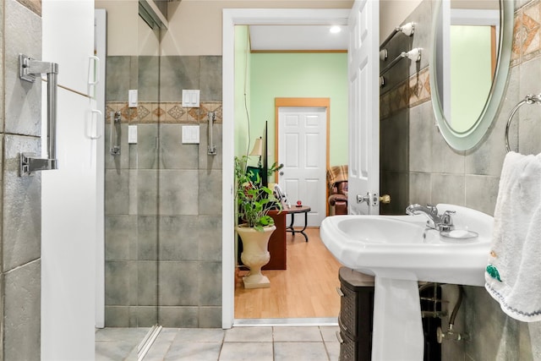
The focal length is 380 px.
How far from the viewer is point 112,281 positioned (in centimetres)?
172

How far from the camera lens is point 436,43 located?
1.67 meters

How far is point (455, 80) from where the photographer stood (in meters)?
1.52

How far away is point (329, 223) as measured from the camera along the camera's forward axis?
1403 millimetres

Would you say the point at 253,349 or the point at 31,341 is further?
the point at 253,349

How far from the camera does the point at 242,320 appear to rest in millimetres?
2637

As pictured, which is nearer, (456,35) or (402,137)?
(456,35)

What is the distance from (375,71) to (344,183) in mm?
4044

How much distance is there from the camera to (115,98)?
1.70m

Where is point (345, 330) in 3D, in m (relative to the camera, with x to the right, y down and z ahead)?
(0.34, 0.69, 1.71)

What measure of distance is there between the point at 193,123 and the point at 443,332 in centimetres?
187

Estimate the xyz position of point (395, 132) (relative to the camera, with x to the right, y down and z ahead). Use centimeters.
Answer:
(76, -29, 229)

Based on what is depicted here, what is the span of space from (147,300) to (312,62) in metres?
5.00

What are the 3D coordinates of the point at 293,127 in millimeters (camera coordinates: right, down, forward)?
(398, -912, 6434)

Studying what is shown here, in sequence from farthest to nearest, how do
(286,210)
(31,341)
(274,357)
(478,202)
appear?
(286,210) → (274,357) → (478,202) → (31,341)

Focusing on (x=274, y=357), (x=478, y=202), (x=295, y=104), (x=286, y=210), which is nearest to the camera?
(x=478, y=202)

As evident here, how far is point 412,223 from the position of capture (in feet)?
5.14

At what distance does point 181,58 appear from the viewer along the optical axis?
8.26ft

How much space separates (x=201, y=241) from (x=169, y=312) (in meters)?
0.53

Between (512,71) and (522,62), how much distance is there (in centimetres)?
5

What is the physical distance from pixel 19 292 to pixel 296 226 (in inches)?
217

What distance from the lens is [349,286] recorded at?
1.66 meters

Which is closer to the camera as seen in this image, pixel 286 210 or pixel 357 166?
pixel 357 166
